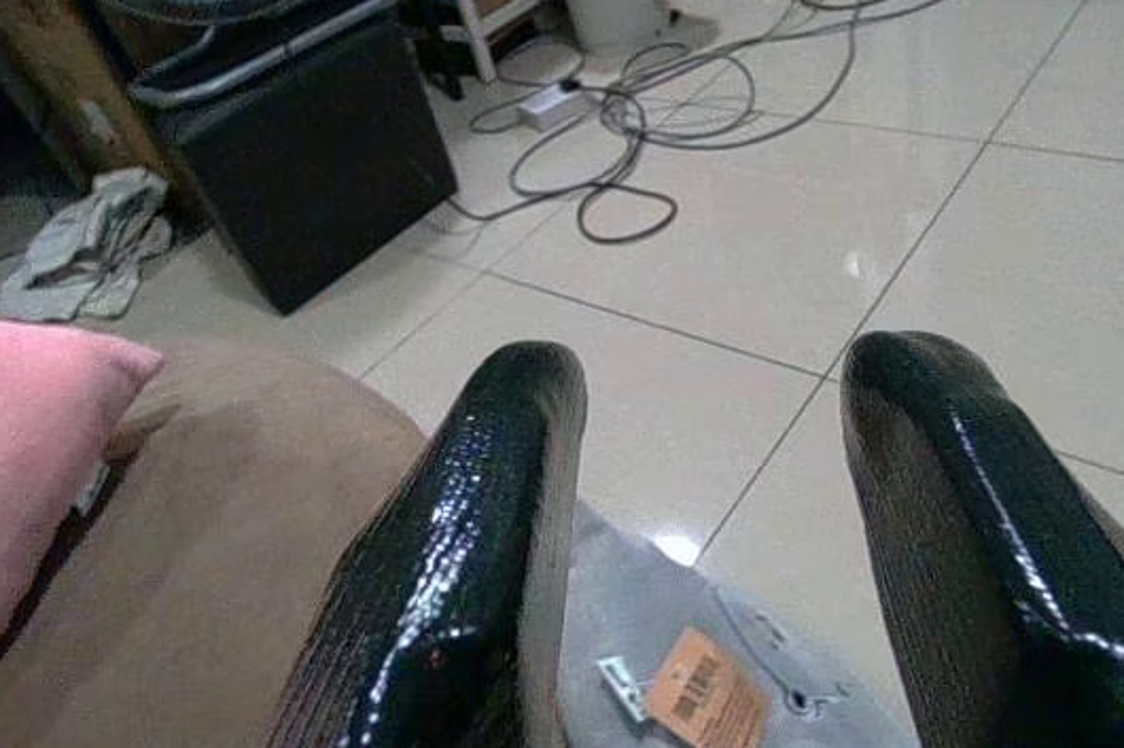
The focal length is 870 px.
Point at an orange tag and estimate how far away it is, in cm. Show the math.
Location: (692, 702)
Edge pixels: (662, 664), (758, 738)
Size in pixels = √((758 - 662)² + (738 - 664)²) = 121 px
Actual size ≈ 4.7 cm
Distance = focal length · actual size / size in pixels = 870 · 4.7 / 121 = 33.8 cm
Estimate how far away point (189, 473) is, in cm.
47.8
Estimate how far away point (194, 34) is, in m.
1.318
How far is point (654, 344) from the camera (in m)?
1.081
